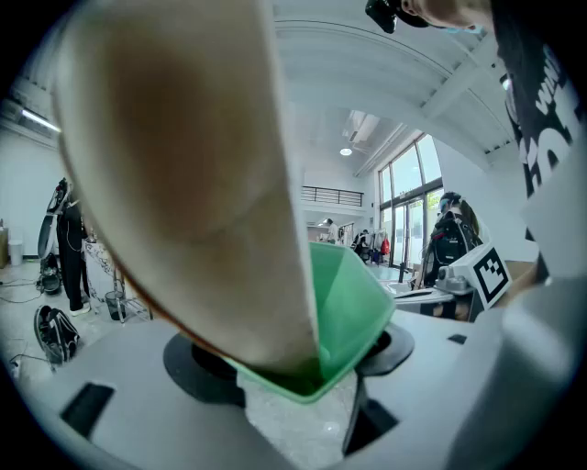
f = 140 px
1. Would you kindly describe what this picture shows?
A fisheye view shows a large, pale, curved object in front of a green angular container, with a bright, high-ceilinged room, tall windows and assorted equipment in the background.
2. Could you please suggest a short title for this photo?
Gripper view in a bright workspace
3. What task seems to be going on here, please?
Handling an object at a green container
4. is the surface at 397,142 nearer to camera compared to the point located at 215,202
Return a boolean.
False
